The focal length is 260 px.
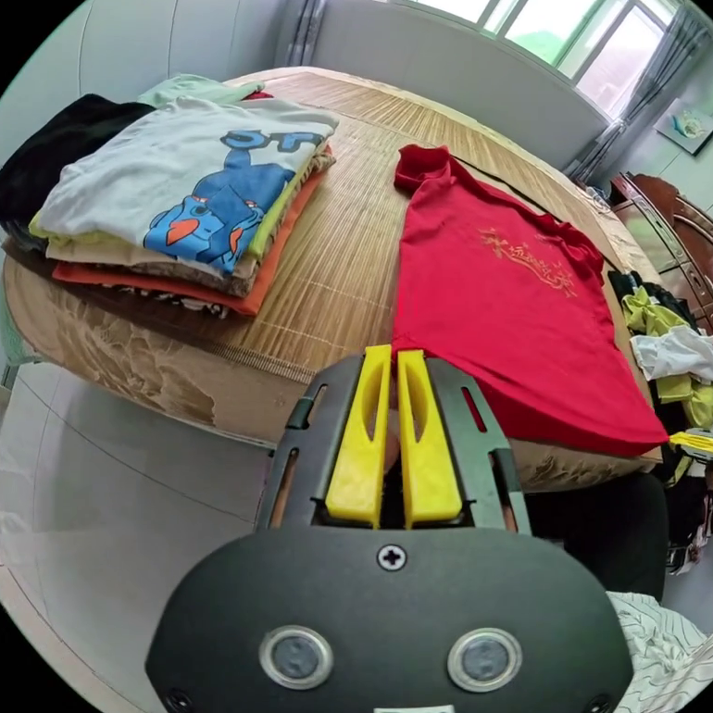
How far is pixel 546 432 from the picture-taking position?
12.03 inches

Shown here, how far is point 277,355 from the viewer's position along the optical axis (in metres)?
0.27

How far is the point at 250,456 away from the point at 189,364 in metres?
0.58

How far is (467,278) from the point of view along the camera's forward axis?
15.33 inches

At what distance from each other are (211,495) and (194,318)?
0.66m

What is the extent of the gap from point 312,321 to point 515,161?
4.479 feet

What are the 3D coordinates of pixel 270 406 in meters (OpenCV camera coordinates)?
(-0.102, 0.058, 0.298)

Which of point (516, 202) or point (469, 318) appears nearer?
point (469, 318)

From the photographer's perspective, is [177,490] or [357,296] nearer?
[357,296]

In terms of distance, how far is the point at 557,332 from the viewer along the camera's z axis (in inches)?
15.35

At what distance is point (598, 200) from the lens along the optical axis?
1211mm

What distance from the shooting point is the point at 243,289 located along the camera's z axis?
25.6cm

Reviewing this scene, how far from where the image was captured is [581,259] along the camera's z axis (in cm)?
51.7

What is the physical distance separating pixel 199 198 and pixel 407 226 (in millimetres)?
321

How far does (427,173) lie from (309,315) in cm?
48.8

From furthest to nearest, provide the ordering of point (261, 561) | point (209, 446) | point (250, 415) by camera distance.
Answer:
1. point (209, 446)
2. point (250, 415)
3. point (261, 561)

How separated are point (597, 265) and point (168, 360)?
3.243 ft

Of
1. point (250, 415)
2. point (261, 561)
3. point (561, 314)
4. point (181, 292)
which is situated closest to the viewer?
point (261, 561)

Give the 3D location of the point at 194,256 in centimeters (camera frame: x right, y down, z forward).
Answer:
(-14.0, -8.3, 19.2)

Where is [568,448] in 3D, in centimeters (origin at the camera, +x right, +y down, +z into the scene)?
(34.0, 15.4, 31.8)

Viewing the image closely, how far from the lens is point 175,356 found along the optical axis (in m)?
0.27

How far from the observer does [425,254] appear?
38.9cm

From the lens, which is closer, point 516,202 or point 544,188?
point 516,202
